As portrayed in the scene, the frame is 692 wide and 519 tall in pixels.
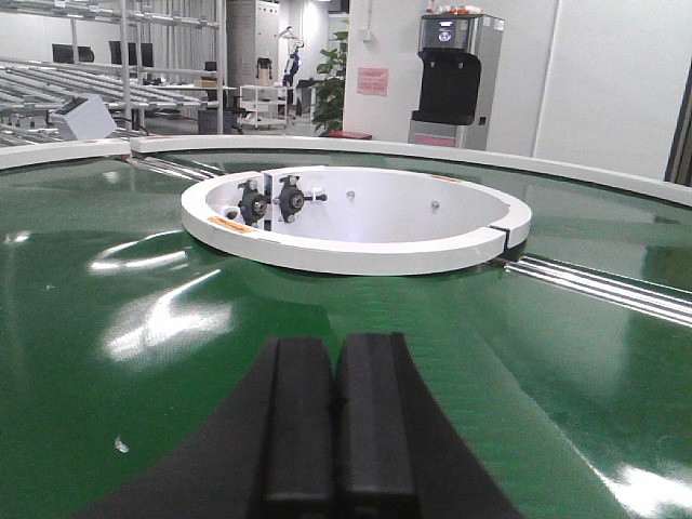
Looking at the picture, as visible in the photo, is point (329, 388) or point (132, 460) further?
point (132, 460)

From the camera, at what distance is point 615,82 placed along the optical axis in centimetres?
318.6

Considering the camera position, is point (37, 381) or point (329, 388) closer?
point (329, 388)

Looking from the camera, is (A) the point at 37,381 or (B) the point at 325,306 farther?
(B) the point at 325,306

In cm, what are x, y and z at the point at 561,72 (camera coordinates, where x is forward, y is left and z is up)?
(332.9, -140.6, 100.9)

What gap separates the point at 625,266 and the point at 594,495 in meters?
0.52

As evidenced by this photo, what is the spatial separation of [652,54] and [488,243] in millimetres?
2995

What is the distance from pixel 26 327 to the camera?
1.624 feet

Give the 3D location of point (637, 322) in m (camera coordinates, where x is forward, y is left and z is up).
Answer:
(0.594, -0.335, -0.097)

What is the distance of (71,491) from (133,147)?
1234mm

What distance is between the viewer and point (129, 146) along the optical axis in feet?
4.51

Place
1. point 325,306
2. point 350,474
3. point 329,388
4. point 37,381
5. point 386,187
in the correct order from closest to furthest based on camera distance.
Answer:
1. point 350,474
2. point 329,388
3. point 37,381
4. point 325,306
5. point 386,187

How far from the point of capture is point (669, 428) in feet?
1.34

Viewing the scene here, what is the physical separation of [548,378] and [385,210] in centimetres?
76.0

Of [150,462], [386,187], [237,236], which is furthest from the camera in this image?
[386,187]

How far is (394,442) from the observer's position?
8.6cm

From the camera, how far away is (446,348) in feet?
1.67

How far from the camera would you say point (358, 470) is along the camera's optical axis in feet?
0.26

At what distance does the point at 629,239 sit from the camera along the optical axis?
3.006 feet

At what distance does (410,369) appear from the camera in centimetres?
11.0

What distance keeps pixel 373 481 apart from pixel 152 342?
44.5cm

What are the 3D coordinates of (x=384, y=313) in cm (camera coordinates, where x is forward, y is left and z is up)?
(57.6, -5.3, -8.5)

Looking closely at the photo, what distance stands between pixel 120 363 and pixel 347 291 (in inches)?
10.49
